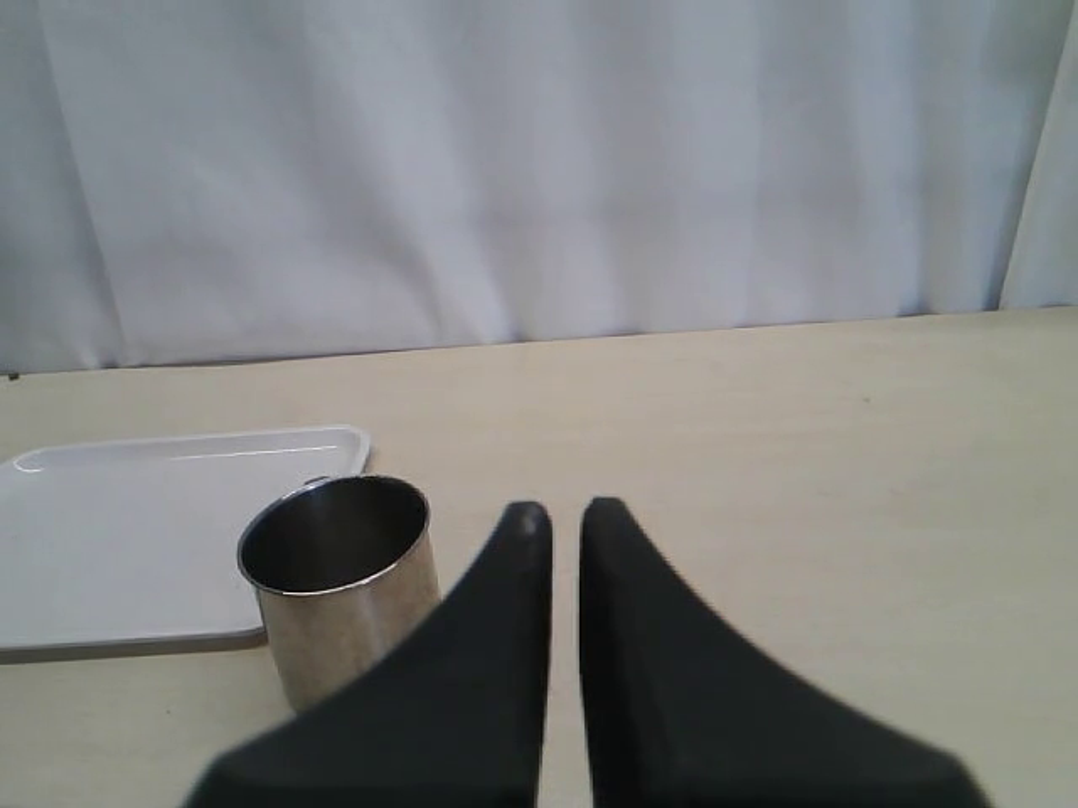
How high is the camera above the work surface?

Approximately 11.4 in.

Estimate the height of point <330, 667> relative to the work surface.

Approximately 1.5 in.

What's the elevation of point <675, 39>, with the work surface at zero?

Approximately 9.2 in.

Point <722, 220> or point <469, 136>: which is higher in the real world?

Point <469, 136>.

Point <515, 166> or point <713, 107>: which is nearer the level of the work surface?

Point <515, 166>.

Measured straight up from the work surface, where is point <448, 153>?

Approximately 6.6 in.

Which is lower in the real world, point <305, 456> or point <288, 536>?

Point <305, 456>.

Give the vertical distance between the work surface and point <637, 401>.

Approximately 0.0 in.

